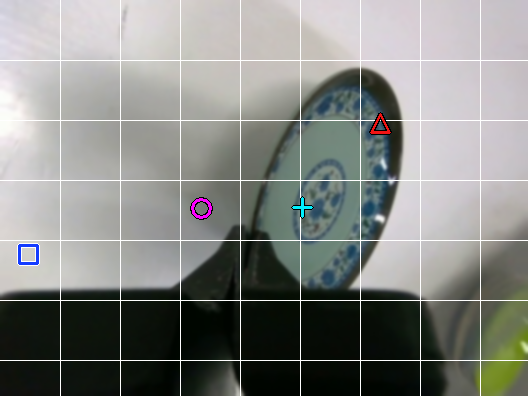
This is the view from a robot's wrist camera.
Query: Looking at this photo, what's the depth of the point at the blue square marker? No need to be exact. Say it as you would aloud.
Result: seventeen centimetres
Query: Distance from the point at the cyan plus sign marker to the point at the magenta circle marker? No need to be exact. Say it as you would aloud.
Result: seven centimetres
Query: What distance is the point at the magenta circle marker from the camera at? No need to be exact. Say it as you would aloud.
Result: twenty-two centimetres
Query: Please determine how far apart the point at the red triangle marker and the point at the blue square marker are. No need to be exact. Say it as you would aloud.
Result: twenty-two centimetres
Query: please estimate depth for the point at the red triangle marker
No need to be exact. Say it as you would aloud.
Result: twenty-one centimetres
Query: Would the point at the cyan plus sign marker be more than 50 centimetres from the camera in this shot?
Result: nope
